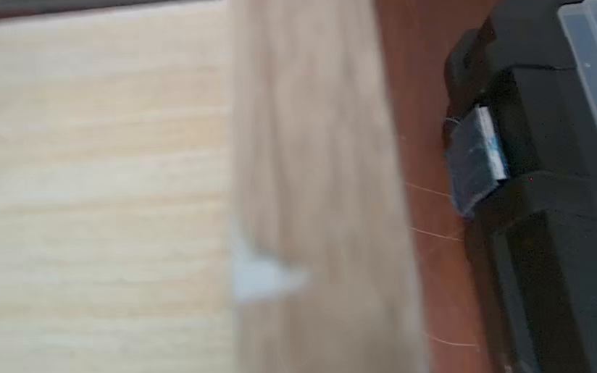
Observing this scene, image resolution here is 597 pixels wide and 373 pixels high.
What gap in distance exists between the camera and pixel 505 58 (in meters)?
0.237

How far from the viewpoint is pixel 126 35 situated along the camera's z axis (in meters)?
0.136

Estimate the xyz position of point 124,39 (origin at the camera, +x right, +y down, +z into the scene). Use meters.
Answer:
(-0.047, -0.038, 0.137)

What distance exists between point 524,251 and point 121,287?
0.644ft

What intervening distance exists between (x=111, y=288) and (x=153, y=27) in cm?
6.4

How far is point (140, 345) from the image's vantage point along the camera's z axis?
0.418 feet

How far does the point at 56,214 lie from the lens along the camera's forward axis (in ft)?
0.447

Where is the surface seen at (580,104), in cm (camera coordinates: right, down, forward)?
(13.7, -3.7, 22.0)

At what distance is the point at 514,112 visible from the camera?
0.781ft

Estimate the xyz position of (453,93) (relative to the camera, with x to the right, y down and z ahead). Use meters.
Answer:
(0.100, -0.056, 0.300)

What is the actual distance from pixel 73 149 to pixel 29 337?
0.044 metres

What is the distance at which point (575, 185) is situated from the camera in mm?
212

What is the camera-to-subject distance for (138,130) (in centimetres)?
13.3

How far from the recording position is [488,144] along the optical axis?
0.854ft

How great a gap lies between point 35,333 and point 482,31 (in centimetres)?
23.9

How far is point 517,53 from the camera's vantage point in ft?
0.769
